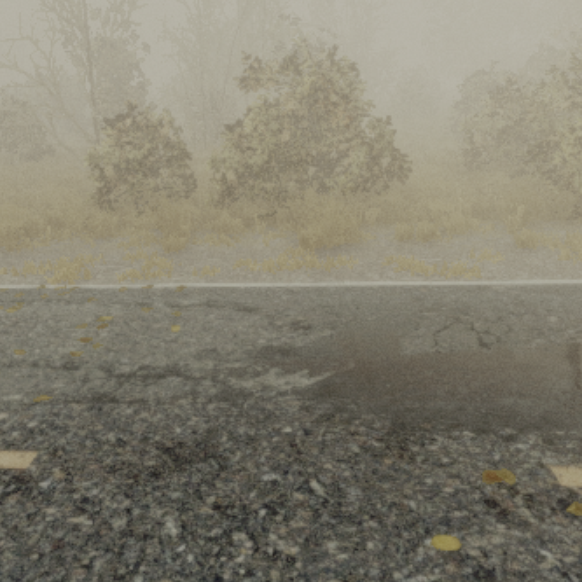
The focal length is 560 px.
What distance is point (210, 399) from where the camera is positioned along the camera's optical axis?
4.77m

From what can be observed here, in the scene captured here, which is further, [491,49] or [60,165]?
[491,49]

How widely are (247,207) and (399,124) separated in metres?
16.0

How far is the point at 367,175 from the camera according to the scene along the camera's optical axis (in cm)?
1127

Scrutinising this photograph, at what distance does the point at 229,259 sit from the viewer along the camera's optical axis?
29.1ft

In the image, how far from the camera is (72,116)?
14.1 m

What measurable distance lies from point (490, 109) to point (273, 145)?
6.40 m

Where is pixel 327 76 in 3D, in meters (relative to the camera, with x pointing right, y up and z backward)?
(0.76, 4.49, -11.17)

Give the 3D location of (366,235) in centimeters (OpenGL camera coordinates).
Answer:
(126, 102, -978)

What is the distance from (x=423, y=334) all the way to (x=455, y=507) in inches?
92.2

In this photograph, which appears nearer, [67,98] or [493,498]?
[493,498]

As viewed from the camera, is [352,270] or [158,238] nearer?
[352,270]

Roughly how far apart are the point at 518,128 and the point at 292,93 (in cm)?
573

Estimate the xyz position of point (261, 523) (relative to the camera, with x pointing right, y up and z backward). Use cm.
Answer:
(-20, -133, -358)

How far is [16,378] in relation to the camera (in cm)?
509

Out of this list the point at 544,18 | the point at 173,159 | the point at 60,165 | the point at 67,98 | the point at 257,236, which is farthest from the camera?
the point at 544,18

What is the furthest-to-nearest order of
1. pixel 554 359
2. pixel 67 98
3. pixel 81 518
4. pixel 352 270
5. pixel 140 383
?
pixel 67 98 > pixel 352 270 > pixel 554 359 > pixel 140 383 > pixel 81 518

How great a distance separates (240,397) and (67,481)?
1.47m

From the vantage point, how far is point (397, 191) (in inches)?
436

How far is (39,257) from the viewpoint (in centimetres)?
917

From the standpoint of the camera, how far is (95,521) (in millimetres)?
3574

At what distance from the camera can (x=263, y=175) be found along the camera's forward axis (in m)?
10.8

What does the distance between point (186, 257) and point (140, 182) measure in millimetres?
3624
